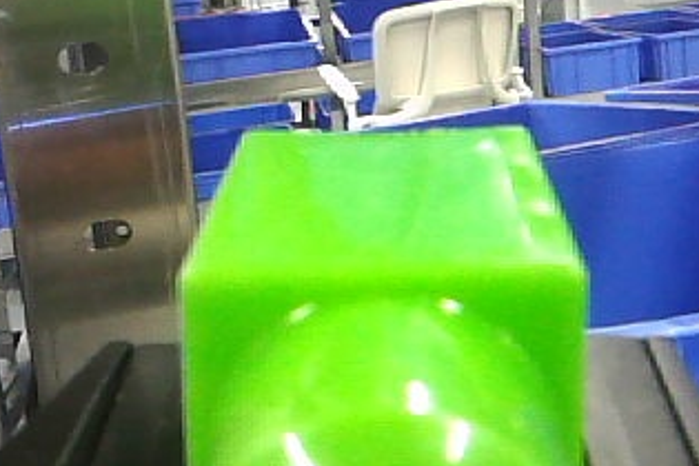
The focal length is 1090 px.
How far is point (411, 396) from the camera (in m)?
0.07
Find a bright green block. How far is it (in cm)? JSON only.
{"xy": [380, 347], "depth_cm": 7.9}
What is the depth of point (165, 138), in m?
0.30
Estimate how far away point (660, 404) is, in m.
0.10
